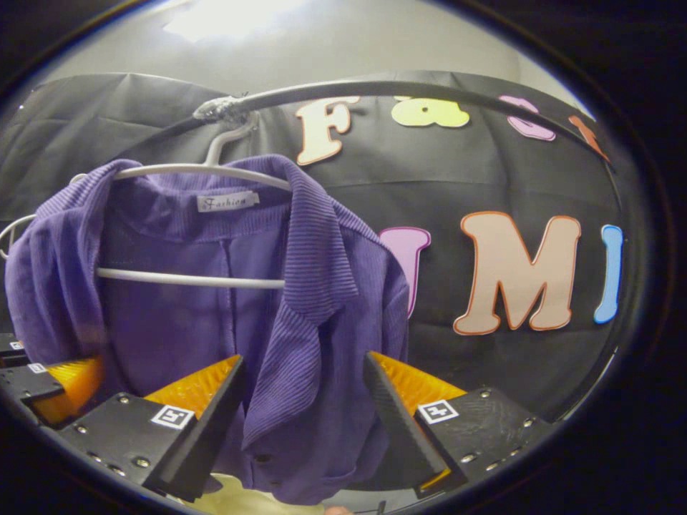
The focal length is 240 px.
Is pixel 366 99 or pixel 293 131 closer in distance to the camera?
pixel 366 99

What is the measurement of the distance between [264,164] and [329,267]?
0.110m

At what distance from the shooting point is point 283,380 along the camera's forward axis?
14.5 cm

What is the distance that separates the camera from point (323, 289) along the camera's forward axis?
0.158 m

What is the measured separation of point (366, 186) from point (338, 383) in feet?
1.762

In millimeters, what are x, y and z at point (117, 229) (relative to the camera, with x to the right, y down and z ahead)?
(-164, -27, 104)

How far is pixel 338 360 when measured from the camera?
16.6cm

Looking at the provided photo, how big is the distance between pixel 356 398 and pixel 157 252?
0.228m

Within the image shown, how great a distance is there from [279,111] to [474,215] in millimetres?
942

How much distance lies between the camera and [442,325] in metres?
0.484

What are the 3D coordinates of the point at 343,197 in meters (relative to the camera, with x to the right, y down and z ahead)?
(0.003, -0.186, 0.608)

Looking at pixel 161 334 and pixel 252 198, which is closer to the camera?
pixel 161 334

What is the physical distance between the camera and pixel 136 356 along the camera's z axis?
0.328 feet

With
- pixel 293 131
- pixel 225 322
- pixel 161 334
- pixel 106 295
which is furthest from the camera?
pixel 293 131

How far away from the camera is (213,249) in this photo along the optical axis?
0.164 metres

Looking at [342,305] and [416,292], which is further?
[416,292]

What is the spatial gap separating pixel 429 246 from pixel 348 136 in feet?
1.498

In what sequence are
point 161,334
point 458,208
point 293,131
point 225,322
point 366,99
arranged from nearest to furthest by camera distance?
point 161,334 < point 225,322 < point 458,208 < point 366,99 < point 293,131

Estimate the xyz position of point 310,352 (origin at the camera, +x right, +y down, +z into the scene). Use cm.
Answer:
(-2.2, 7.8, 15.0)

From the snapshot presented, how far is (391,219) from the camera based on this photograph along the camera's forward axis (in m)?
0.546

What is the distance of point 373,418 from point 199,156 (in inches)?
36.29

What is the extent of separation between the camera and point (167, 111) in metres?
0.491

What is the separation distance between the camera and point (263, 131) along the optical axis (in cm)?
81.9
